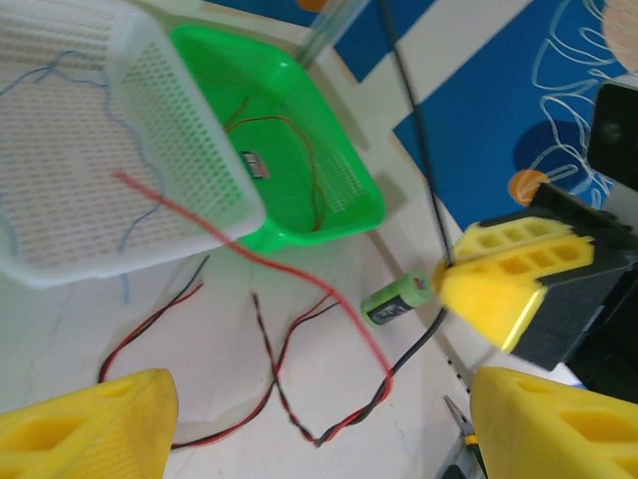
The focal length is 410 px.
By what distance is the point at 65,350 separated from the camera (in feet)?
1.21

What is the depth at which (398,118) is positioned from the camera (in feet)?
2.47

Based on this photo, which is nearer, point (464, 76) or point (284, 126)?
point (464, 76)

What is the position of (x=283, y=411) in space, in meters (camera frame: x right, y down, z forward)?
(-0.041, 0.201, 0.476)

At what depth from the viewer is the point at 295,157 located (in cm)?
72.8

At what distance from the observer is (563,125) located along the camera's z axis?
0.60m

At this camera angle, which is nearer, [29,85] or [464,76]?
[29,85]

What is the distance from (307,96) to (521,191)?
1.297 ft

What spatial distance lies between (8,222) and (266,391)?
31.9cm

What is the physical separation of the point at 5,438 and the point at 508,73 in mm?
722

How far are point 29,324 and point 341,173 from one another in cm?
48.7

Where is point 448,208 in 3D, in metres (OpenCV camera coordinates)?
(0.234, -0.056, 0.735)

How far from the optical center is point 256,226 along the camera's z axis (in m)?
0.45

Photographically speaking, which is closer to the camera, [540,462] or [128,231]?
[540,462]

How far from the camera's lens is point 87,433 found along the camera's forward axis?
0.07 meters

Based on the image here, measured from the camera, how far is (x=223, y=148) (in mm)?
486

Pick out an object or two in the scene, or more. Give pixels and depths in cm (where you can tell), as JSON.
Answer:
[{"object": "red cable", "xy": [221, 235]}, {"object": "green battery", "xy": [396, 297], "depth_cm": 59.3}]

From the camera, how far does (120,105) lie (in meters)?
0.55
